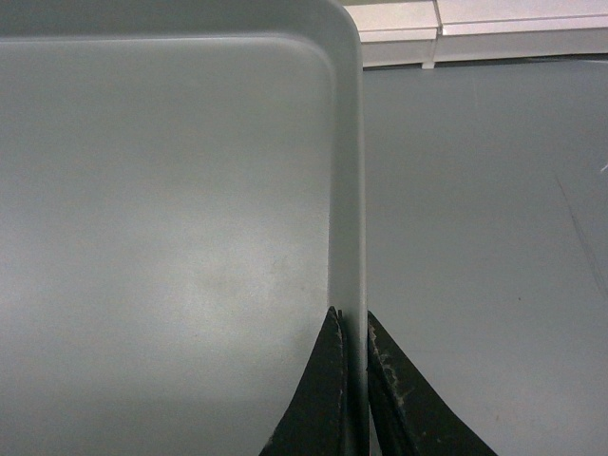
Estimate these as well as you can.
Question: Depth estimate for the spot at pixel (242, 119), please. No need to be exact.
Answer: Relative to the camera, the spot at pixel (242, 119) sits at a depth of 0.13 metres.

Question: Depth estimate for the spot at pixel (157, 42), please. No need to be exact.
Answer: Relative to the camera, the spot at pixel (157, 42) sits at a depth of 0.15 metres.

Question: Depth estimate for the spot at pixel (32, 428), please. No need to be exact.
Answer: Relative to the camera, the spot at pixel (32, 428) sits at a depth of 0.10 metres.

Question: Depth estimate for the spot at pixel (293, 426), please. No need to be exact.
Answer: Relative to the camera, the spot at pixel (293, 426) sits at a depth of 0.06 metres.

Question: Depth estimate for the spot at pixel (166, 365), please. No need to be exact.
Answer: Relative to the camera, the spot at pixel (166, 365) sits at a depth of 0.10 metres.

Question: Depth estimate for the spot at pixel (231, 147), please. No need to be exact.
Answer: Relative to the camera, the spot at pixel (231, 147) sits at a depth of 0.13 metres.

